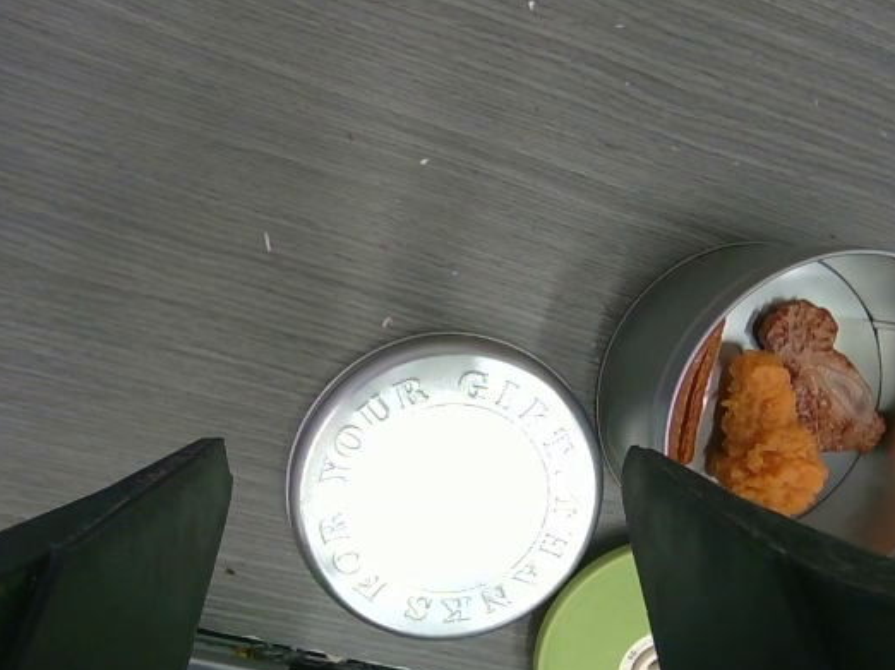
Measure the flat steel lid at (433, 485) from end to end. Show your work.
Real size ≈ 13.0 cm
Edges: (288, 485), (600, 485)
Size in pixels = 600 - 288 = 312 px
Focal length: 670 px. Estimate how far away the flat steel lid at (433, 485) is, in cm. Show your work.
Depth = focal length × real size / size in pixels = 670 × 13.0 / 312 = 27.9 cm
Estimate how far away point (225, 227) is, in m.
0.255
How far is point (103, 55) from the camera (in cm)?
23.7
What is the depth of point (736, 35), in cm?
26.8
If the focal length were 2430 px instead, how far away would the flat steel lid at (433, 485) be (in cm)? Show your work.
Depth = focal length × real size / size in pixels = 2430 × 13.0 / 312 = 101.2 cm
